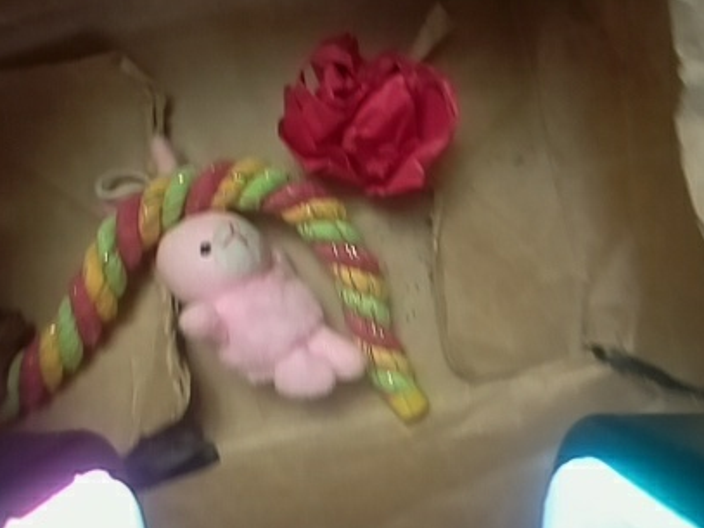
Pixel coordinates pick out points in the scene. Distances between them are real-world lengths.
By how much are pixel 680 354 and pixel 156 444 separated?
17.7cm

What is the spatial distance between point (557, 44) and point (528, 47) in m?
0.01

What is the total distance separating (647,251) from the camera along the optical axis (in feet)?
0.68

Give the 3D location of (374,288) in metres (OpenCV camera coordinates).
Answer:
(0.008, 0.009, 0.213)

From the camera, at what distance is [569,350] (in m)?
0.23

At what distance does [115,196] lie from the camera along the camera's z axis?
20.2cm

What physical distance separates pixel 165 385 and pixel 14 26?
144 mm

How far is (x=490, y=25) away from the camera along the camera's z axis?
228mm

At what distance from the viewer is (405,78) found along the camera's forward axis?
0.18 meters

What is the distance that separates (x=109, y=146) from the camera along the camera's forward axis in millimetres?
212

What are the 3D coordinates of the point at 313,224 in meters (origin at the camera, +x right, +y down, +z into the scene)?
(-0.014, -0.014, 0.205)

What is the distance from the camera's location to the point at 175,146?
219mm

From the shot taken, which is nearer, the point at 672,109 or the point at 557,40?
the point at 672,109

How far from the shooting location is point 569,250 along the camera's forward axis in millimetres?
235

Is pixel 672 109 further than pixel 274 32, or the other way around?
pixel 274 32

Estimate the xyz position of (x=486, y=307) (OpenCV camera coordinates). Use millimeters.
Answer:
(54, 17, 229)

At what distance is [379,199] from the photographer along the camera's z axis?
0.754 feet

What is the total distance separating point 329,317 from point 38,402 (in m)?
0.11

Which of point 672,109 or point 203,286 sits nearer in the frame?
point 672,109

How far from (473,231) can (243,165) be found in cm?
9.6

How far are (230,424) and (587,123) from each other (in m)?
0.18
